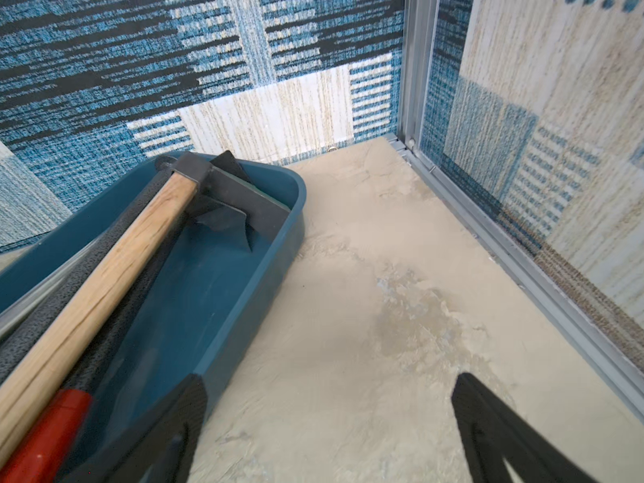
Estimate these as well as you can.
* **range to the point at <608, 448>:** 18 cm
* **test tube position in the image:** not in this picture
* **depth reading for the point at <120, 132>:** 38 cm
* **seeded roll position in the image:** not in the image
